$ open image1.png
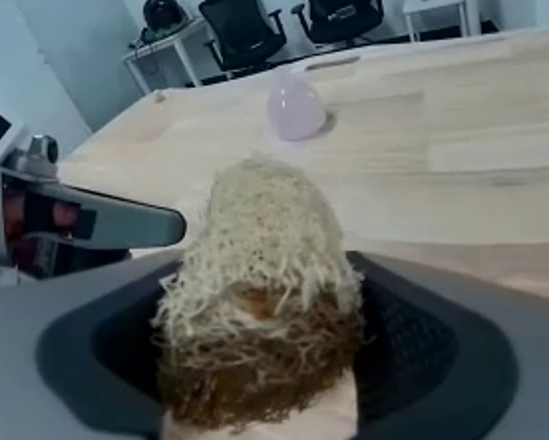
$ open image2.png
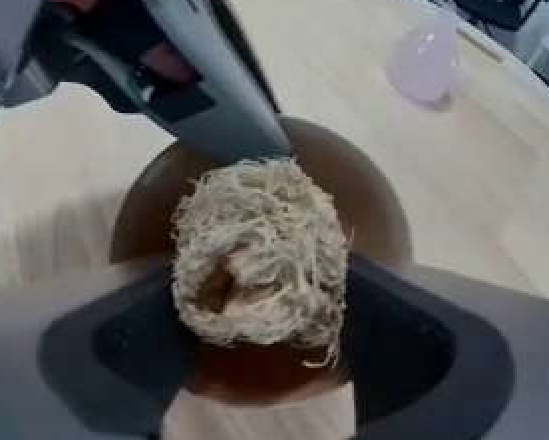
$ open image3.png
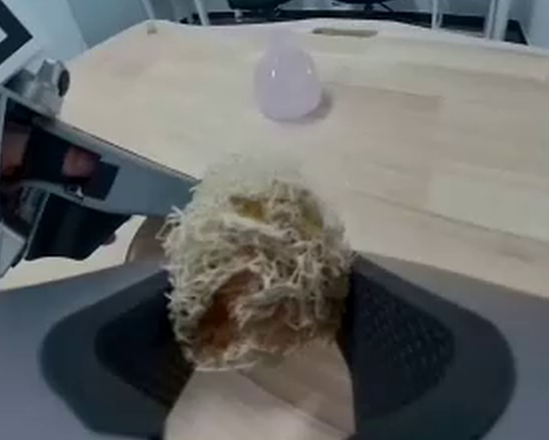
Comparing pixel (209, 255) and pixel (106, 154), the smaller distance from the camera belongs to pixel (209, 255).
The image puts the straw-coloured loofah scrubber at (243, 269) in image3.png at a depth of 7.4 cm.
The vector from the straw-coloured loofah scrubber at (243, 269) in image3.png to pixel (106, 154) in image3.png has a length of 10.3 cm.
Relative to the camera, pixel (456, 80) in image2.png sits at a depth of 31.6 cm.
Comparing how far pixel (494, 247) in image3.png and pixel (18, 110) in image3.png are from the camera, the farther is pixel (494, 247) in image3.png.
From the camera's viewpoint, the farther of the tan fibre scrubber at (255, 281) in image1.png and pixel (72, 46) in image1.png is pixel (72, 46) in image1.png.
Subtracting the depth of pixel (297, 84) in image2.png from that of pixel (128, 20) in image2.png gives -21.2 cm.
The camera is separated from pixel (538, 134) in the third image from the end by 22.7 cm.
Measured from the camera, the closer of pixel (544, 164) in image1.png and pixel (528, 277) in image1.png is pixel (528, 277) in image1.png.
